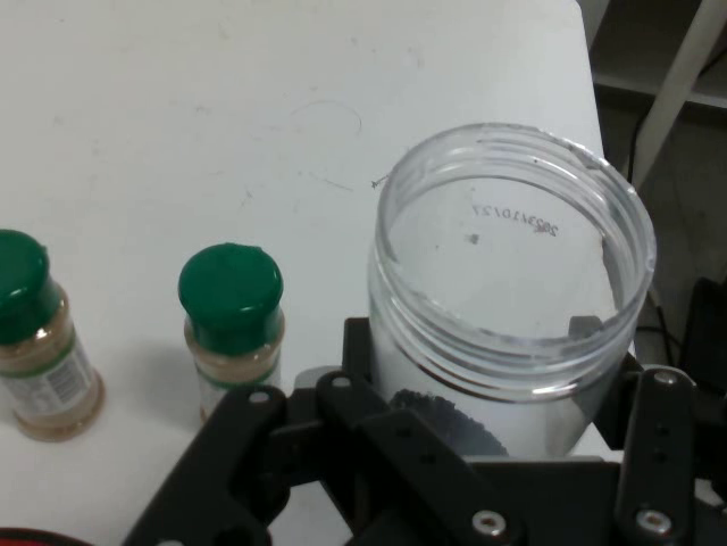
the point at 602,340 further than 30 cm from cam No
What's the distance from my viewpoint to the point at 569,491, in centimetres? Depth: 11.1 cm.
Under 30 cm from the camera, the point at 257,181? No
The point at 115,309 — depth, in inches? Approximately 13.7 in.
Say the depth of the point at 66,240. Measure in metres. 0.371 m.
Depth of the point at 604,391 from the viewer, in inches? Around 6.2 in.
